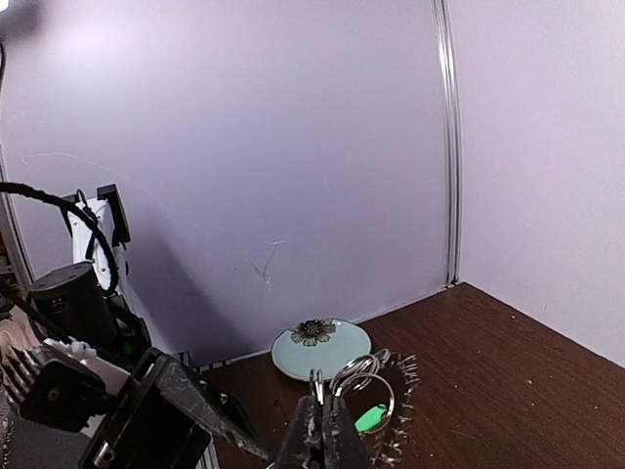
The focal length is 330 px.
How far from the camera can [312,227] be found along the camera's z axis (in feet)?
2.338

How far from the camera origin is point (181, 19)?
1.622 feet

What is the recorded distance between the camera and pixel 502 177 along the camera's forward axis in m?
0.672

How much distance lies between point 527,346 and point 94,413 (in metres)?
0.704

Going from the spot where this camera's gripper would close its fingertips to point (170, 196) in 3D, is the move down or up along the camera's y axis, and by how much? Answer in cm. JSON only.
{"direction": "up", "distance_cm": 12.2}

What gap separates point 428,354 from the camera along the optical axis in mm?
597

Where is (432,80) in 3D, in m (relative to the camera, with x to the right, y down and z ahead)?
(0.283, -0.373, 0.726)

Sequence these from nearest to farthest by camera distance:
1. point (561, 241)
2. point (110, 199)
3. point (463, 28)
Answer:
point (110, 199)
point (561, 241)
point (463, 28)

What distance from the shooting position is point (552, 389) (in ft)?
1.424

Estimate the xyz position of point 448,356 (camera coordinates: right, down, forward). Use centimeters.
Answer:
(25.7, 24.1, 58.1)

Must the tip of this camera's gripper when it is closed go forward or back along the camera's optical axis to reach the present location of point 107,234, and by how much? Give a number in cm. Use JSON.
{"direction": "forward", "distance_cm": 26.9}

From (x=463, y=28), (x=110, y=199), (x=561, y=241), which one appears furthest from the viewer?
(x=463, y=28)

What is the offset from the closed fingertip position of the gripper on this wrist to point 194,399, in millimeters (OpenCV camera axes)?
(-65, 32, 57)

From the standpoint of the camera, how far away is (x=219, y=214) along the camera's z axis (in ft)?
2.076

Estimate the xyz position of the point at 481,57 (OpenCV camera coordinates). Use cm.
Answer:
(38.2, -40.5, 63.0)

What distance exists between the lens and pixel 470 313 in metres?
0.701

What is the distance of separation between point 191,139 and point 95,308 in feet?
1.461

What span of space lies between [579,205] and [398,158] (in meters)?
0.419

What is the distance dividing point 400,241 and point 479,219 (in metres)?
0.212

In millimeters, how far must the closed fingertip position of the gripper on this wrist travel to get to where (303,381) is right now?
529

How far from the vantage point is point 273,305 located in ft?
2.370

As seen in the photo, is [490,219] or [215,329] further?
[490,219]

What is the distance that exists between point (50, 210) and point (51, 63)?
0.920 ft

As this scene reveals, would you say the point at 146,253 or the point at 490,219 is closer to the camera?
the point at 146,253

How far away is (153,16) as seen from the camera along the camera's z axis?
1.551 ft

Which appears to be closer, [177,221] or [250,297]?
[177,221]

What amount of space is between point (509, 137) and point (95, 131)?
2.759 ft
